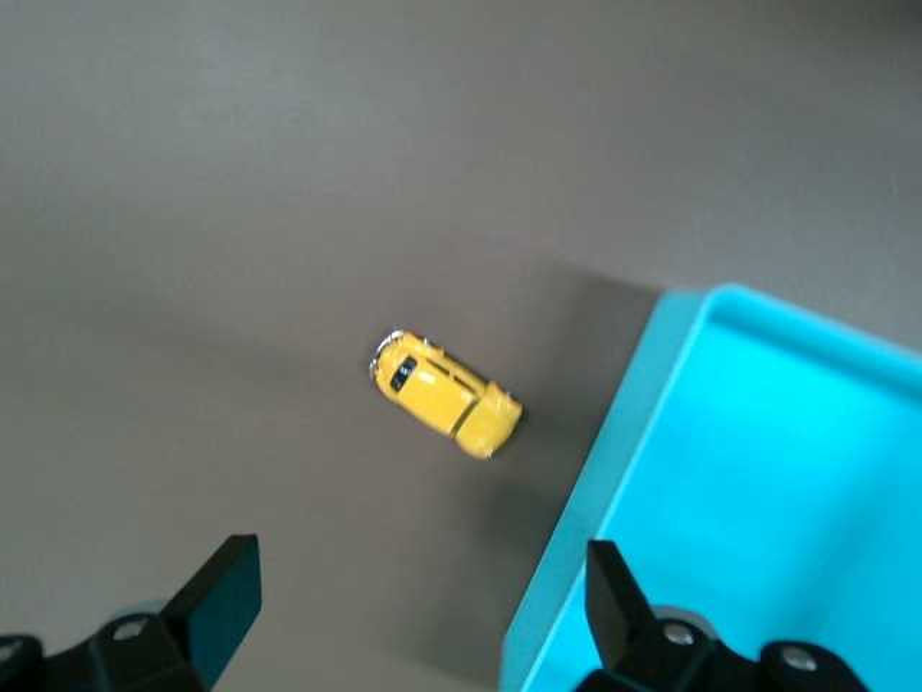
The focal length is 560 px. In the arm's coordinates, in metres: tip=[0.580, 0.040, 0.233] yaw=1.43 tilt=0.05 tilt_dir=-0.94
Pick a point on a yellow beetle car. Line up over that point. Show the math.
Yellow beetle car: pixel (414, 374)
Spot straight below the gripper: (457, 391)
Gap right in the picture: about -0.029 m
Gap up in the picture: about 0.011 m
Picture right, in the arm's axes = (cos(yaw), sin(yaw)) = (cos(1.43), sin(1.43)) = (0.140, 0.990)
Picture up, in the arm's axes = (-sin(yaw), cos(yaw)) = (-0.990, 0.140)
Move = gap right * picture right + gap up * picture up = -0.029 * (0.140, 0.990) + 0.011 * (-0.990, 0.140) = (-0.015, -0.027) m
Target = tip + move = (0.580, 0.040) + (-0.015, -0.027) = (0.565, 0.013) m
Distance to move = sqrt((-0.015)^2 + (-0.027)^2) = 0.031 m
Already lined up (within 0.02 m)? 0.031 >= 0.02, so no
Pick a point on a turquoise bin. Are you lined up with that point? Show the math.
Turquoise bin: pixel (751, 476)
Spot straight below the gripper: (457, 391)
Gap right in the picture: about 0.213 m
Gap up in the picture: about -0.072 m
Picture right, in the arm's axes = (cos(yaw), sin(yaw)) = (cos(1.43), sin(1.43)) = (0.140, 0.990)
Picture up, in the arm's axes = (-sin(yaw), cos(yaw)) = (-0.990, 0.140)
Move = gap right * picture right + gap up * picture up = 0.213 * (0.140, 0.990) + (-0.072) * (-0.990, 0.140) = (0.101, 0.201) m
Target = tip + move = (0.580, 0.040) + (0.101, 0.201) = (0.681, 0.241) m
Distance to move = sqrt(0.101^2 + 0.201^2) = 0.225 m
Lined up (within 0.02 m)? 0.225 >= 0.02, so no
